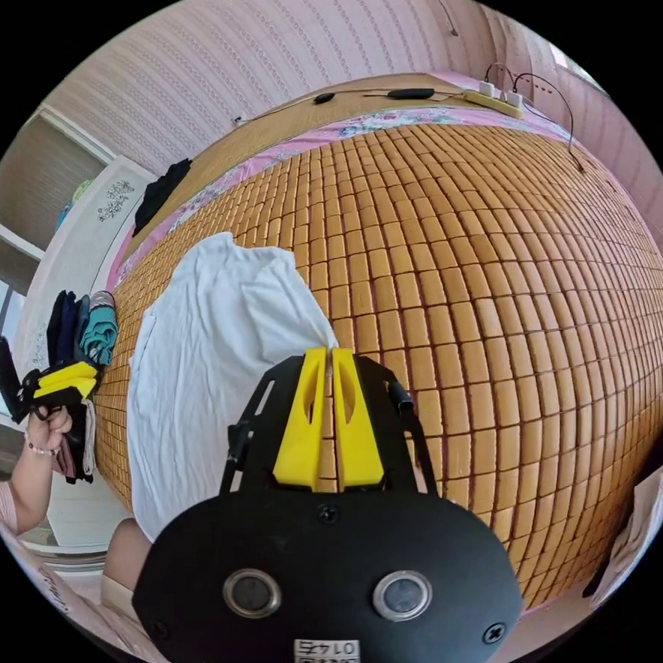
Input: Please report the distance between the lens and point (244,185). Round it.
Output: The distance from the camera to point (244,185) is 16 inches.
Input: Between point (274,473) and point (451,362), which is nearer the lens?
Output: From the camera's viewpoint, the closer of point (451,362) and point (274,473) is point (274,473).
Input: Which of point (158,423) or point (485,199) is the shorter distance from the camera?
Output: Of the two, point (158,423) and point (485,199), the one nearest the camera is point (485,199).
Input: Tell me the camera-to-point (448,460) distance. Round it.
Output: In camera coordinates, point (448,460) has a depth of 5 inches.
